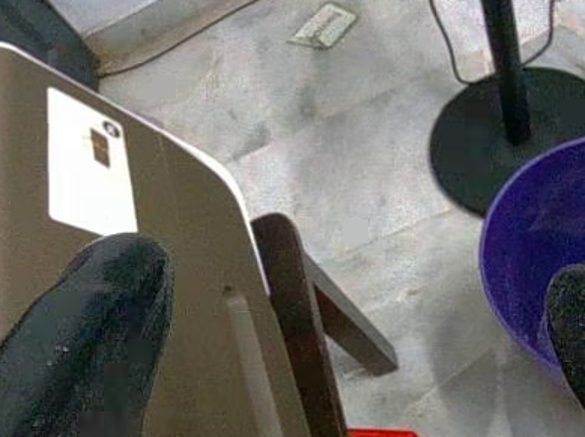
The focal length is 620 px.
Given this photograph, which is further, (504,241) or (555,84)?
(555,84)

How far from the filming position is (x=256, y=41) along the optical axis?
4.231 feet

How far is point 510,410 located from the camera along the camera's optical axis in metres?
0.793

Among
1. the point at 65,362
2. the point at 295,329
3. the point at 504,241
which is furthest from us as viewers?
the point at 504,241

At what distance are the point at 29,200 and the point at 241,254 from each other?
0.162m

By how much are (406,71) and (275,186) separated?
31.8cm

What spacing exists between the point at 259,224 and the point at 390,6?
77.5cm

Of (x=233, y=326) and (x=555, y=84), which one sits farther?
(x=555, y=84)

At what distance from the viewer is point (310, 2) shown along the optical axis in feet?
4.212

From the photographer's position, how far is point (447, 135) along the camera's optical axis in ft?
3.277

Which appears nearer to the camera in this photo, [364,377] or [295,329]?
[295,329]

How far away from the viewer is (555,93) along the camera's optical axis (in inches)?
37.64

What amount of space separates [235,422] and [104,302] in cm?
26.4

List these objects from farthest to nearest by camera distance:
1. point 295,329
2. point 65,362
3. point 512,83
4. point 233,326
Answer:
point 512,83 > point 295,329 > point 233,326 > point 65,362

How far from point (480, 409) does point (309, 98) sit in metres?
0.644

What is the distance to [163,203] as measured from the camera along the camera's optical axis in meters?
0.378

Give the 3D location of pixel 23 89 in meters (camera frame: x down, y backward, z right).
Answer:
(-0.070, -0.340, -0.146)

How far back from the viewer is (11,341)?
0.218 ft

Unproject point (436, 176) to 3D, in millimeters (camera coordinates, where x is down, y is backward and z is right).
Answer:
(-67, -980, 234)

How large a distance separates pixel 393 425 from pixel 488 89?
22.21 inches

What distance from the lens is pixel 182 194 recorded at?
1.332 feet

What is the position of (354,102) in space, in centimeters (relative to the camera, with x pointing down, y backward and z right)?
(-21.1, -112.0, 11.3)

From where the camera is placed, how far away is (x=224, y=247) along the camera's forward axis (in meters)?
0.413
